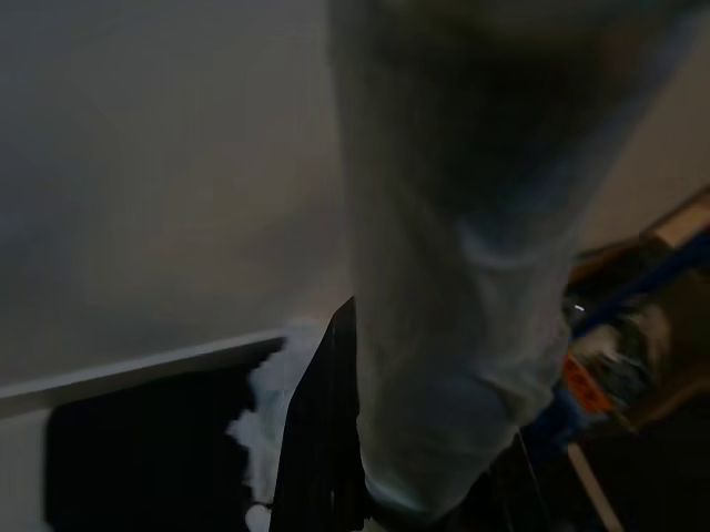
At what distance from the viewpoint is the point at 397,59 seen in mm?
44

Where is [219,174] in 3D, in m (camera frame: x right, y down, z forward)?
(-0.124, -0.078, 0.397)

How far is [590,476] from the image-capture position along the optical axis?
872mm

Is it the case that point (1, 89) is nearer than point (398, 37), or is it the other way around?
point (398, 37)

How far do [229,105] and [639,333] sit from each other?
3.068 ft

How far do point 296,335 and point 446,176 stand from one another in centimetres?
66.7

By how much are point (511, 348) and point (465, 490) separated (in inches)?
0.92

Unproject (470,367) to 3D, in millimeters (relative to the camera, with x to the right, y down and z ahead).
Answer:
(13, 13, 55)

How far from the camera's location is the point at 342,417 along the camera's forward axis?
0.224ft

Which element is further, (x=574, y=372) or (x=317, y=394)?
(x=574, y=372)

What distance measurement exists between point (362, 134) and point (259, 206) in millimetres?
418

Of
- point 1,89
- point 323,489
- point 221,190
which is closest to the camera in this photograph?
point 323,489

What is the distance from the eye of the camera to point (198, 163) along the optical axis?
14.86 inches

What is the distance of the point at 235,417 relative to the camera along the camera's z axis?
0.691 meters

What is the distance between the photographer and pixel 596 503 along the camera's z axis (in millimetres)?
854

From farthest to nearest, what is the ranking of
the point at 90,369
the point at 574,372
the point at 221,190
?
the point at 574,372
the point at 90,369
the point at 221,190

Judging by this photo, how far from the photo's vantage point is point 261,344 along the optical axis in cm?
72.7

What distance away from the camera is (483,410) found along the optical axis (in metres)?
0.058

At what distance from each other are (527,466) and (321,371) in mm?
34

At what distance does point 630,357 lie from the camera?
3.013ft

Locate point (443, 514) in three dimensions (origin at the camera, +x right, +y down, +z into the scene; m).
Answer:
(0.012, 0.036, 0.065)

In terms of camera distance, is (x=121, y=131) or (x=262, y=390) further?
(x=262, y=390)

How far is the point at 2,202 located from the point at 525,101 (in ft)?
1.374
